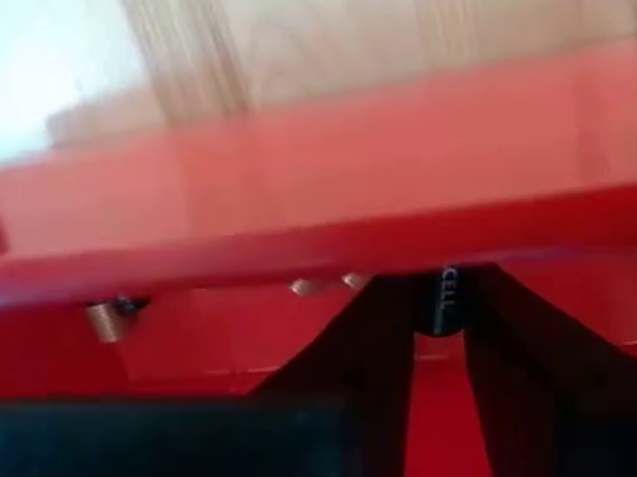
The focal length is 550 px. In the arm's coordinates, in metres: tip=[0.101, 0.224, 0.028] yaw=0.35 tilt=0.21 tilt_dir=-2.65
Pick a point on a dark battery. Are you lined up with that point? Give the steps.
Dark battery: pixel (441, 302)
Going straight down, the gripper lands at: (444, 278)
Offset right in the picture ≈ 0.001 m
Offset up in the picture ≈ 0.003 m
Picture right, in the arm's axes = (cos(yaw), sin(yaw)) = (cos(0.35), sin(0.35)) = (0.939, 0.343)
Picture up, in the arm's axes = (-sin(yaw), cos(yaw)) = (-0.343, 0.939)
Move = offset right × picture right + offset up × picture up = 0.001 × (0.939, 0.343) + 0.003 × (-0.343, 0.939) = (0.000, 0.003) m
New position = tip + move = (0.101, 0.224) + (0.000, 0.003) = (0.101, 0.227) m
Distance to move = √(0.000² + 0.003²) = 0.003 m
Lined up (within 0.02 m)? 0.003 < 0.02, so yes
